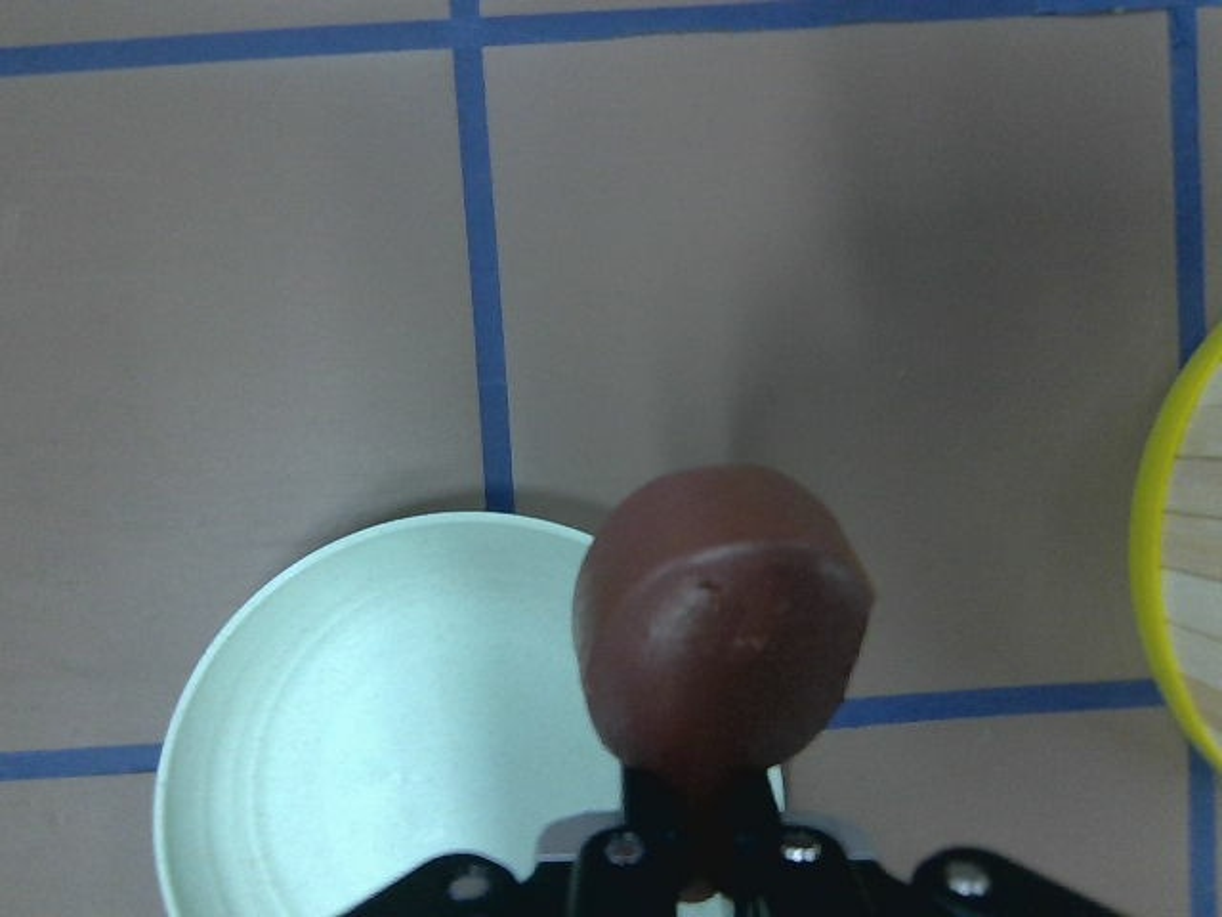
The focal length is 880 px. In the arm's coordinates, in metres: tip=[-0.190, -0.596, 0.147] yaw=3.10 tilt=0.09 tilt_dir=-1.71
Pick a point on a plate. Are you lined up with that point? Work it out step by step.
Plate: pixel (384, 717)
Going straight down, the gripper lands at: (684, 778)
Error right in the picture ≈ -0.091 m
Error up in the picture ≈ -0.032 m, ignoring height (the point only appears above the landing spot because of the viewpoint)
Picture right, in the arm's axes = (cos(yaw), sin(yaw)) = (cos(3.10), sin(3.10)) = (-0.999, 0.042)
Picture up, in the arm's axes = (-sin(yaw), cos(yaw)) = (-0.042, -0.999)
Move = error right × picture right + error up × picture up = -0.091 × (-0.999, 0.042) + (-0.032) × (-0.042, -0.999) = (0.092, 0.028) m
New position = tip + move = (-0.190, -0.596) + (0.092, 0.028) = (-0.098, -0.568) m
Length of the move = √(0.092² + 0.028²) = 0.096 m
Lined up (within 0.02 m)? 0.096 ≥ 0.02, so no
